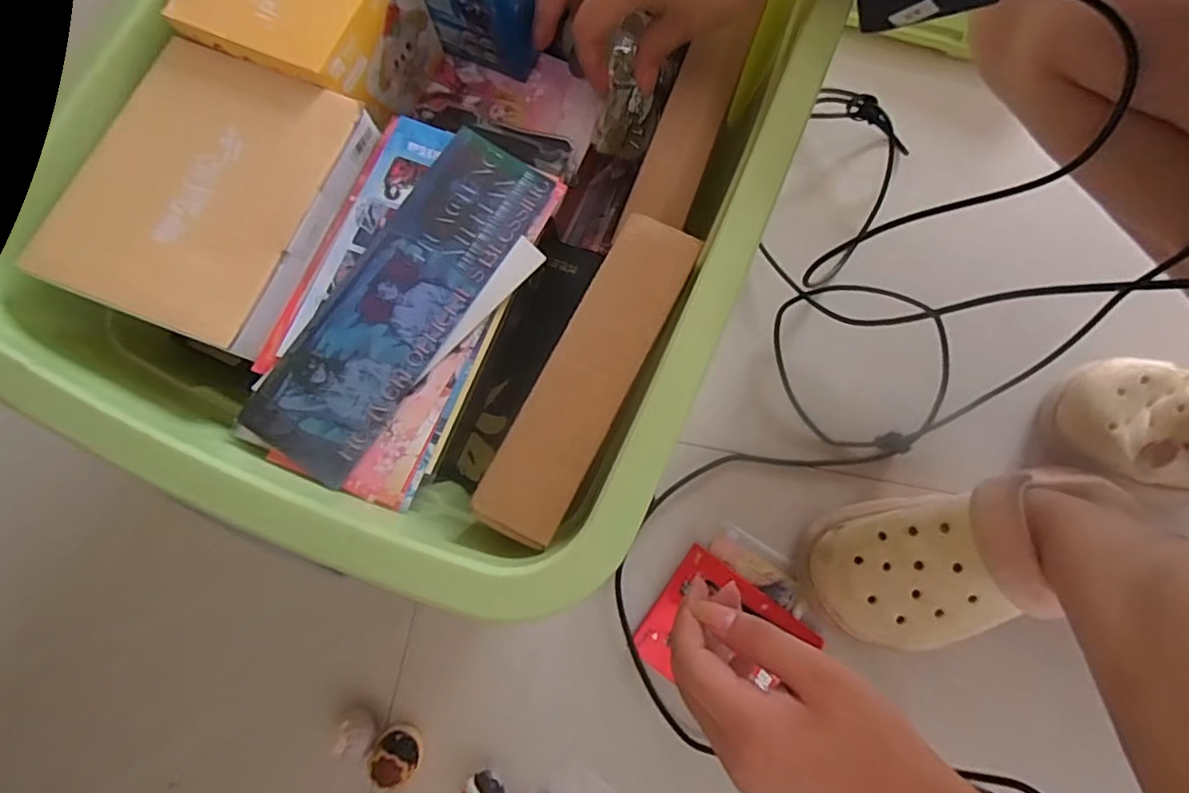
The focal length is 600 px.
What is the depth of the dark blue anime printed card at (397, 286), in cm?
29.4
